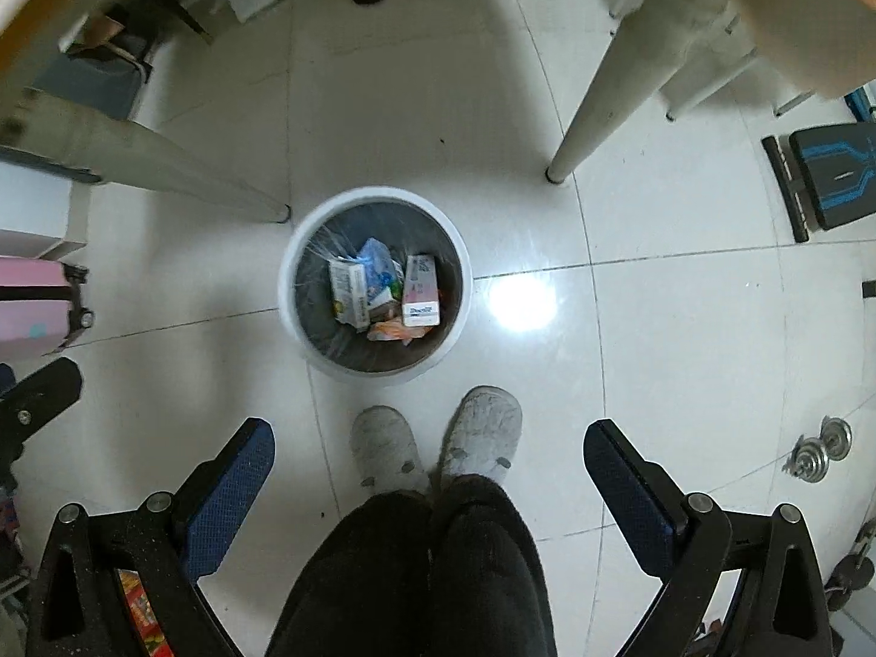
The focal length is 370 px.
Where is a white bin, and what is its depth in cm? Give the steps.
Location: (289, 279)
Edges: (370, 379), (381, 186)
Apparent size = sqrt((381 - 370)^2 + (379 - 186)^2) = 193 px
Real size ≈ 23.6 cm
Distance = focal length * real size / apparent size = 370 * 23.6 / 193 = 45.2 cm
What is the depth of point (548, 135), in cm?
66.9
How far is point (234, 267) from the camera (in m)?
0.726
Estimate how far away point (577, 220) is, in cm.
67.0
